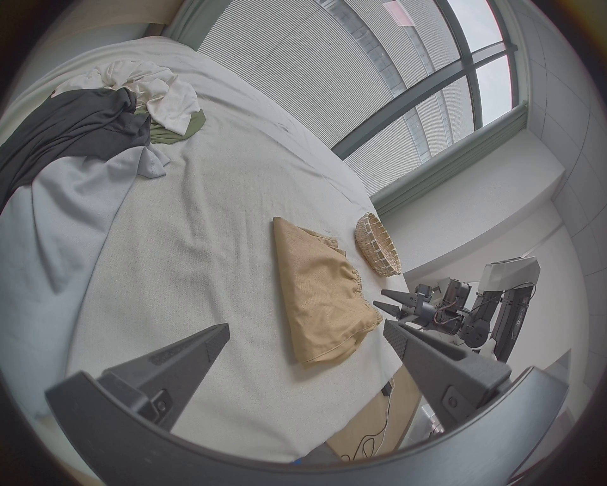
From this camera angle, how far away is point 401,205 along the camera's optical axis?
1767 mm

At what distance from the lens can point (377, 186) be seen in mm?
1681

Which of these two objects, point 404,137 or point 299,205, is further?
point 404,137

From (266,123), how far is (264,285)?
1.900ft

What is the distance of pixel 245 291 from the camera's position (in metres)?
0.214

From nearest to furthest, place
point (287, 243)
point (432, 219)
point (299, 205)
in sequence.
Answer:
point (287, 243) < point (299, 205) < point (432, 219)

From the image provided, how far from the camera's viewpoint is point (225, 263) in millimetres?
212

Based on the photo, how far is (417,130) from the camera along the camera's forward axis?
112.2cm

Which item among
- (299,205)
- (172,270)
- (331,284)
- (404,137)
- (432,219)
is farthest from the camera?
(432,219)

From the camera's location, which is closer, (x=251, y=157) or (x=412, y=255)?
(x=251, y=157)

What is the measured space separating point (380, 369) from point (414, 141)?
1.796m

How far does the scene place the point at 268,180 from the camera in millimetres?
371

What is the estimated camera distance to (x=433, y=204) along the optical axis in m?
1.588

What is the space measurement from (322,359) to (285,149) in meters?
0.584

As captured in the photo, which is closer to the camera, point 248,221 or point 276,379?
point 276,379

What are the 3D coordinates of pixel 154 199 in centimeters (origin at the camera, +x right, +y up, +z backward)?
(-19.8, 5.9, -16.7)

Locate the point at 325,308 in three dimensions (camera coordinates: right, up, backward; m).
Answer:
(0.035, -0.101, -0.241)

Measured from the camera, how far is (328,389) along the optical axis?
0.715 ft

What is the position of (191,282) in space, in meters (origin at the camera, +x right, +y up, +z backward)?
(-0.131, -0.047, -0.168)

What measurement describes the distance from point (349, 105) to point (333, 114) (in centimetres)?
15.0

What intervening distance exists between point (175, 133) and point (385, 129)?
1519 mm

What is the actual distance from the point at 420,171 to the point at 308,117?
1.266m

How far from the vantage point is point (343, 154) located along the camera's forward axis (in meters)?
1.301
